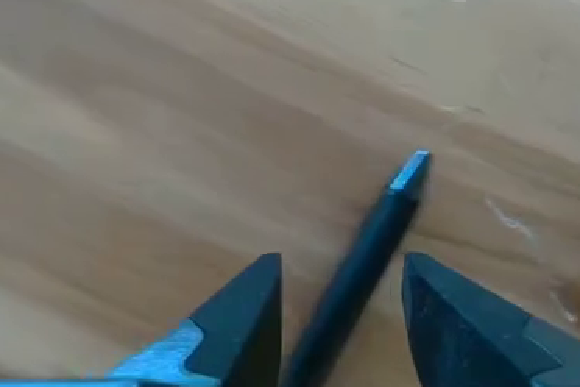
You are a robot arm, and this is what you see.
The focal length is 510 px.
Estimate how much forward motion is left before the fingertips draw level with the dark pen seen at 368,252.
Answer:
0.2 inches
